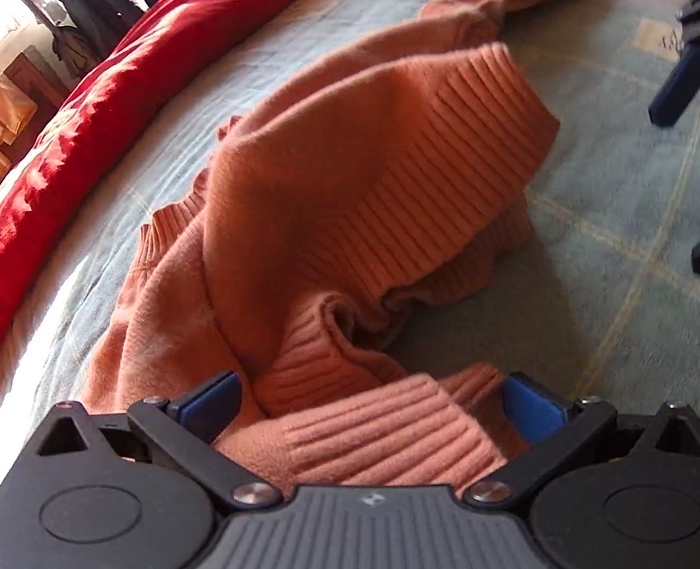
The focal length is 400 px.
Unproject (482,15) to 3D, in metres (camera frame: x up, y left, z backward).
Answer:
(0.221, -0.105, -0.263)

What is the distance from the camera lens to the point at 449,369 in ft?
0.588

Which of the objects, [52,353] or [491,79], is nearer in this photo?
[491,79]

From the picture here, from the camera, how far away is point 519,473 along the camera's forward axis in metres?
0.064

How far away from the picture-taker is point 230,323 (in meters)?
0.188

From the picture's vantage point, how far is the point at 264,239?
0.184m

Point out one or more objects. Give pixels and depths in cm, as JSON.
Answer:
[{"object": "sweater", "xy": [377, 174], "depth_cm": 18.4}]

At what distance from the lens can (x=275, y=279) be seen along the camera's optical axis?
0.190 meters

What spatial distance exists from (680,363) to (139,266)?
372 mm

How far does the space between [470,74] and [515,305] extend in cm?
10.8

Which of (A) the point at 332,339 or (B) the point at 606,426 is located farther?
(A) the point at 332,339

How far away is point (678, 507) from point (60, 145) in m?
0.725

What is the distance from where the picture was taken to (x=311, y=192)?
0.182 meters

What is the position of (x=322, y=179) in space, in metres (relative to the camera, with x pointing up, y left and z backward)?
(0.048, 0.013, -0.181)

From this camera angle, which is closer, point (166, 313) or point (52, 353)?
point (166, 313)

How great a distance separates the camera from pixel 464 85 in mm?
153

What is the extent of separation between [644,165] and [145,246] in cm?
37.6

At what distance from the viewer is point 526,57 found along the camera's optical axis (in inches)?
10.85
